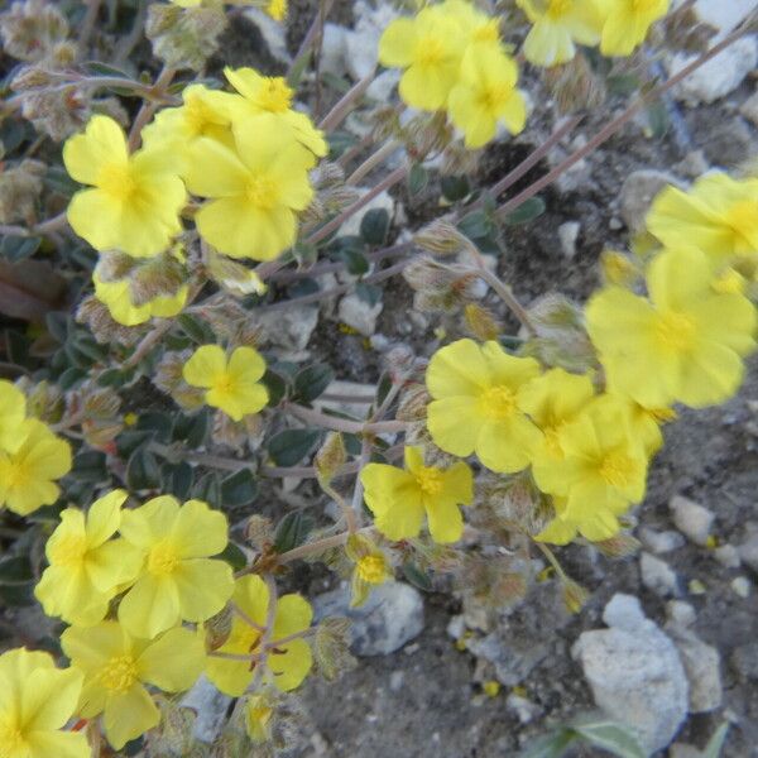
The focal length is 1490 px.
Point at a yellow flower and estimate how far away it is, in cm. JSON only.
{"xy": [130, 673], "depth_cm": 22.1}
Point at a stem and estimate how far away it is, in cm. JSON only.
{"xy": [618, 124], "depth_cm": 27.0}
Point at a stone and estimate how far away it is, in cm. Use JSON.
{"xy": [636, 675], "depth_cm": 27.7}
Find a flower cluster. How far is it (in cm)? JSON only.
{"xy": [157, 609], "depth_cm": 22.0}
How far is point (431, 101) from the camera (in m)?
0.240
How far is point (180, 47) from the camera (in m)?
0.249
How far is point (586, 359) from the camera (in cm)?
20.6
